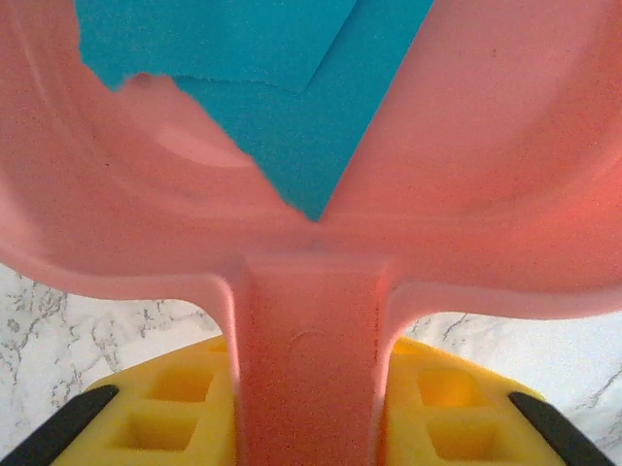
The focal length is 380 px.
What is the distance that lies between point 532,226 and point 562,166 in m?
0.02

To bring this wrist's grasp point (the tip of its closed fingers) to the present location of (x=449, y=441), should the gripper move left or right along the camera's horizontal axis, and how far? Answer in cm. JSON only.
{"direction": "right", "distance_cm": 2.0}

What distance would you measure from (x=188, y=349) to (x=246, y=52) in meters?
0.06

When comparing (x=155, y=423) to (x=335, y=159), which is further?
(x=335, y=159)

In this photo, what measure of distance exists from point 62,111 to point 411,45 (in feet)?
0.25

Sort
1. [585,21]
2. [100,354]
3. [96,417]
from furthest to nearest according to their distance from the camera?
[100,354] → [585,21] → [96,417]

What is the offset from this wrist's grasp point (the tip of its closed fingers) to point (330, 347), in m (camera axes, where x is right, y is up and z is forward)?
(0.002, 0.011, -0.035)

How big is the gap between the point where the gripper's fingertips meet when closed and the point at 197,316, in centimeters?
4.5

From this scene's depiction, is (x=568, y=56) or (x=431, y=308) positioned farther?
(x=568, y=56)

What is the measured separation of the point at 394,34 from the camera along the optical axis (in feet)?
0.26

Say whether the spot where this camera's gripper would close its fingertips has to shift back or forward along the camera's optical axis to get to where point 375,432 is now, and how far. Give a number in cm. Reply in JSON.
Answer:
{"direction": "back", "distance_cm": 3.4}

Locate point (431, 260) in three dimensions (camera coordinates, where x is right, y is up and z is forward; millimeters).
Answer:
(21, -5, 66)

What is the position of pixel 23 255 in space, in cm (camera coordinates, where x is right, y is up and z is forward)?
(-4.7, -0.4, 6.1)

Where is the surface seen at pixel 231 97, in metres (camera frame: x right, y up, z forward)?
(-0.017, 0.030, 0.084)

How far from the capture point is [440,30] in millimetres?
78

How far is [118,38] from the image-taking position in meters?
0.08

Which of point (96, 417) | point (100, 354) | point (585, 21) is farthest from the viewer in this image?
point (100, 354)

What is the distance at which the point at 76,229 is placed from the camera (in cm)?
7.1

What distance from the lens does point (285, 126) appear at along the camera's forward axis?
0.09 m

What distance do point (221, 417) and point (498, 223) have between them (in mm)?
63

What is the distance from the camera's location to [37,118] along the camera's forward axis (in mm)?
78

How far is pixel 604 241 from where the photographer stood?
0.205 feet

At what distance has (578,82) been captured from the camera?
78 mm

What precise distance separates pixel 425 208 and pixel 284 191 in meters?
0.03

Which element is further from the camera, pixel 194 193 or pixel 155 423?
pixel 194 193

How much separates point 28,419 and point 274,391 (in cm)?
14.7

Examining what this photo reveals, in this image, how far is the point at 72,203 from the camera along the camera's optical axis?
0.07 m
